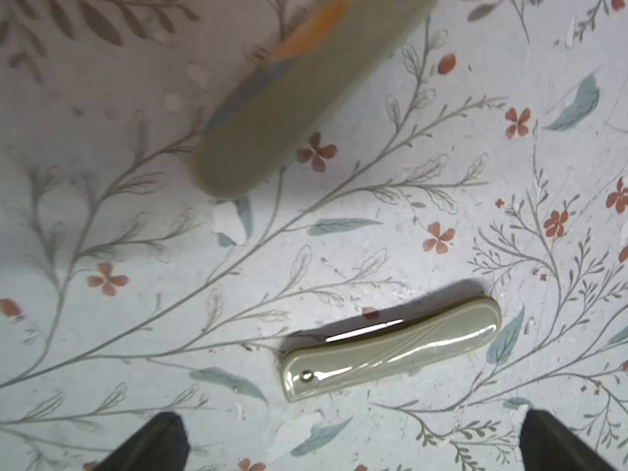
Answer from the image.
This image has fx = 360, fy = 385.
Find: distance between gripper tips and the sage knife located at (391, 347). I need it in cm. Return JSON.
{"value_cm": 6.6}
